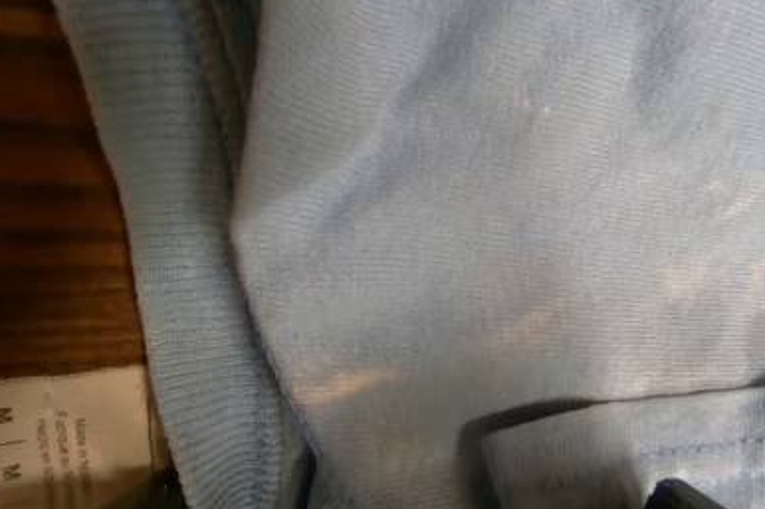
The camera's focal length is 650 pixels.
Which of the gripper's sides, left or right, faces the small tag at pixel (58, 440) from the wrist camera's view?
left
If the gripper's shell got scuffed by the small tag at pixel (58, 440), which side, right or left in the camera's view, would the scuff least likely be on?
right
